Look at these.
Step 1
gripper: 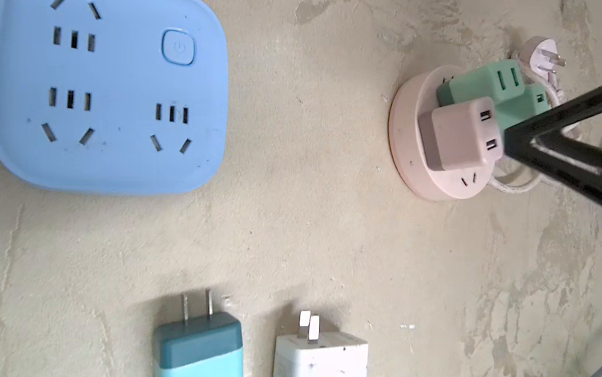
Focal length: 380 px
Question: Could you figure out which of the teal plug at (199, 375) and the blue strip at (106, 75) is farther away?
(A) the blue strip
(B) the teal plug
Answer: B

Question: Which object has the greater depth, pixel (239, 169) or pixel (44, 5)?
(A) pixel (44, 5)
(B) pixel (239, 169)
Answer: B

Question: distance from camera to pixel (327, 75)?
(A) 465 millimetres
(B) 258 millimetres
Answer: B

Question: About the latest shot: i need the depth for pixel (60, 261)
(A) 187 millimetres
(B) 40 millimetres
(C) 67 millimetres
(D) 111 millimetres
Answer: A

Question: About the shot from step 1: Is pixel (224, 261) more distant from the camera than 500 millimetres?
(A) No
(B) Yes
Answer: A

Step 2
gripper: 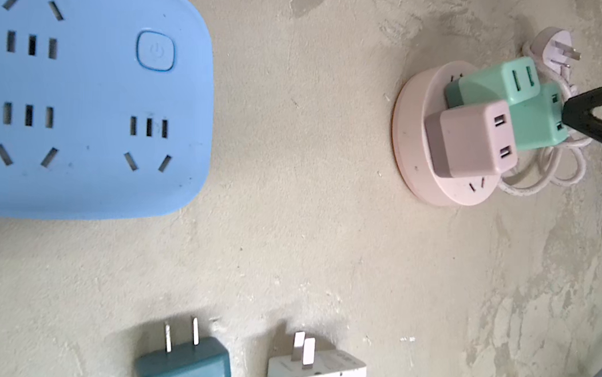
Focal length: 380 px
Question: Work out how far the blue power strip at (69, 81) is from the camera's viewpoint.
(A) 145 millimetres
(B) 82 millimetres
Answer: A

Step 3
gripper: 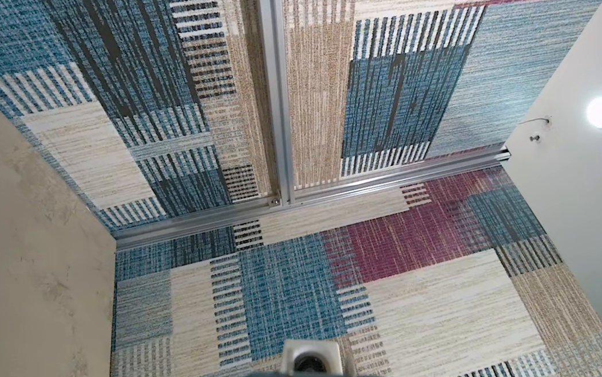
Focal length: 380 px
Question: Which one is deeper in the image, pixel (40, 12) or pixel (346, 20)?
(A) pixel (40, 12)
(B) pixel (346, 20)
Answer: B

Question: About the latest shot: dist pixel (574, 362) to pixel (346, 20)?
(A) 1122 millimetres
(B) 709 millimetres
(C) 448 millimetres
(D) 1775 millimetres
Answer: B

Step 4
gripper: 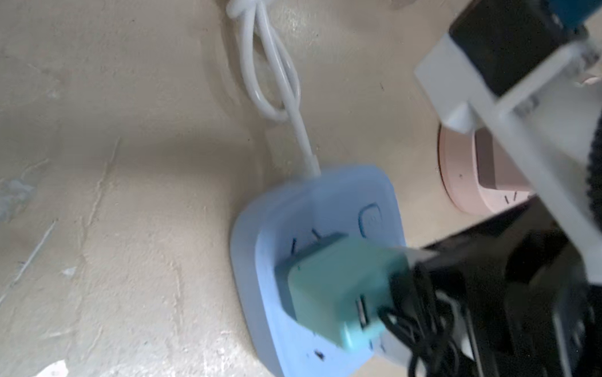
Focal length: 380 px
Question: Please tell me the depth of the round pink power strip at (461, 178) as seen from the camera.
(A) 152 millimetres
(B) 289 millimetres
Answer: B

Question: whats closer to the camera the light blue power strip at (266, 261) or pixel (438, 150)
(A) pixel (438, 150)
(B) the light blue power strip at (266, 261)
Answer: B

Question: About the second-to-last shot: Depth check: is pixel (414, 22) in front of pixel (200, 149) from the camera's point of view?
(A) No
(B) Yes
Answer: B

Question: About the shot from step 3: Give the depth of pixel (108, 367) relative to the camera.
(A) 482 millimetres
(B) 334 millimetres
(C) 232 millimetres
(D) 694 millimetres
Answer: D

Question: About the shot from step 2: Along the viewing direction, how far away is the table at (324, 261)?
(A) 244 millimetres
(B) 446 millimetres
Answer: A

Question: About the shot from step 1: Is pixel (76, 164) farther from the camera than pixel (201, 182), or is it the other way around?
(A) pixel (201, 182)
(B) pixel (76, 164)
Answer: A

